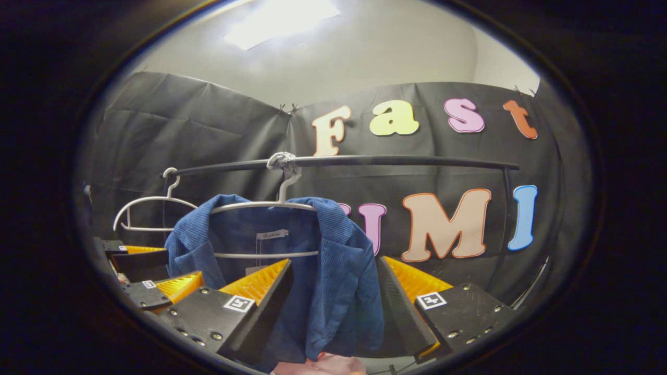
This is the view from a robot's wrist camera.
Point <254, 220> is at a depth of 23.5 centimetres.
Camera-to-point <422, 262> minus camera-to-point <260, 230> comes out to 28.5 centimetres.
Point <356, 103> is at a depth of 82.7 centimetres.
